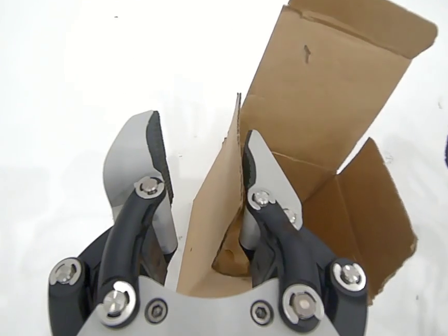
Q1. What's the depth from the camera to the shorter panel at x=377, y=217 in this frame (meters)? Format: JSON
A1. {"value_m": 0.121}

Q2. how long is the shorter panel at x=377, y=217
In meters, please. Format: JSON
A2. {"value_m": 0.066}

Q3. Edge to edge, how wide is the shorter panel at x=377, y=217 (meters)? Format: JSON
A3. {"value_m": 0.029}

